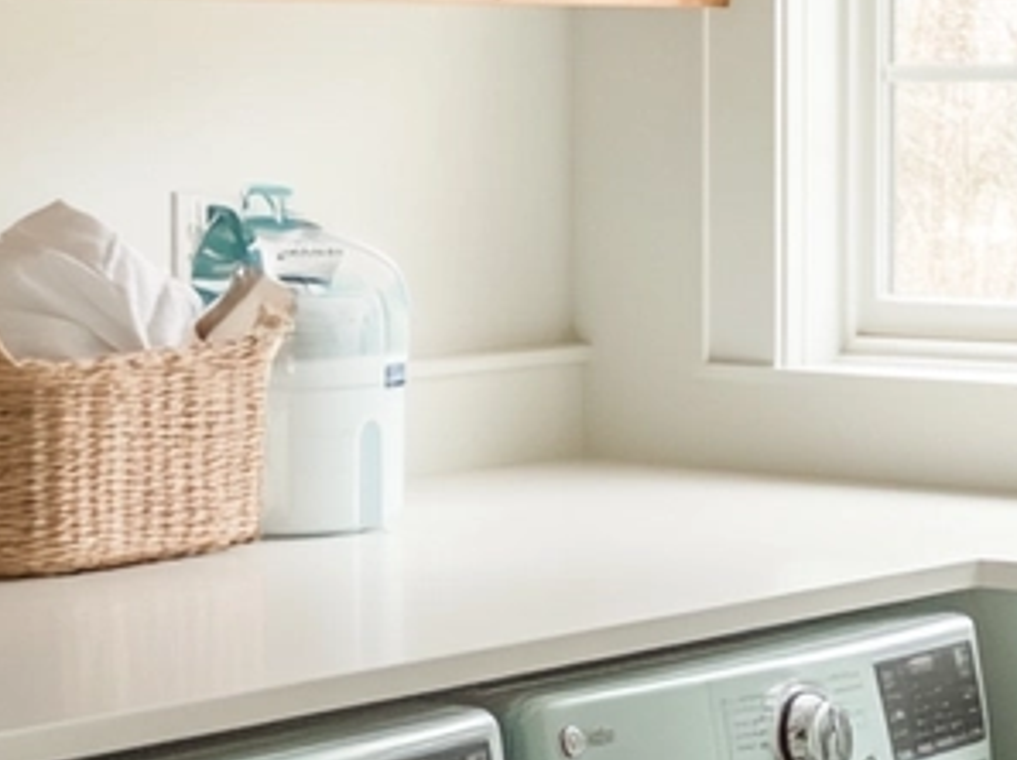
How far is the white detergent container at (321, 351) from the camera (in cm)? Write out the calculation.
Edge pixels: (266, 186), (367, 533)
Physical span ≈ 34.5 cm
Span in pixels = √((367 - 266)² + (533 - 186)²) = 361 px
Focal length ≈ 3400 px
Depth = focal length × physical span / span in pixels = 3400 × 34.5 / 361 = 324.9 cm
